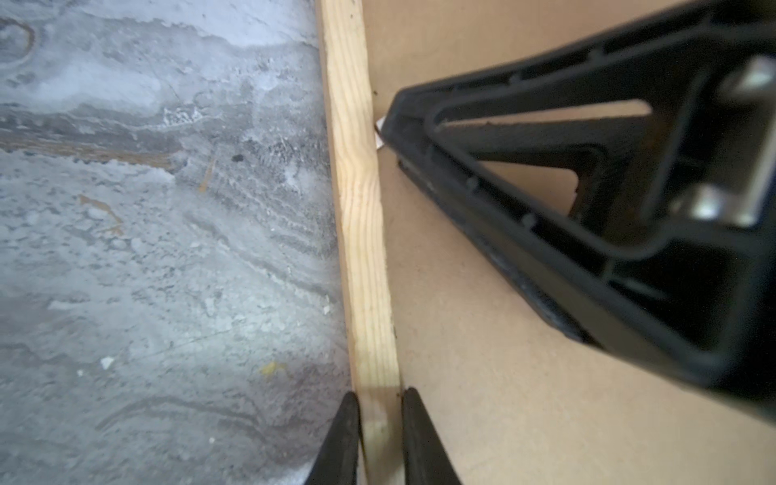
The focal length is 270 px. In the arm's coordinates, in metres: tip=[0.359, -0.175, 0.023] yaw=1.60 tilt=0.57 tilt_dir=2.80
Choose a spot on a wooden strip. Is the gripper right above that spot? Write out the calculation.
Wooden strip: at (376, 376)
Spot straight below the gripper: (378, 406)
Offset right in the image ~ -0.003 m
Offset up in the image ~ 0.013 m
Image right, in the arm's axes = (cos(yaw), sin(yaw)) = (cos(1.60), sin(1.60)) = (-0.029, 1.000)
Image up, in the arm's axes = (-sin(yaw), cos(yaw)) = (-1.000, -0.029)
Move = offset right * image right + offset up * image up = -0.003 * (-0.029, 1.000) + 0.013 * (-1.000, -0.029) = (-0.013, -0.003) m
New position = tip + move = (0.359, -0.175) + (-0.013, -0.003) = (0.346, -0.178) m
Length of the move = sqrt((-0.013)**2 + (-0.003)**2) = 0.013 m
Lined up (within 0.02 m)? 0.013 < 0.02, so yes
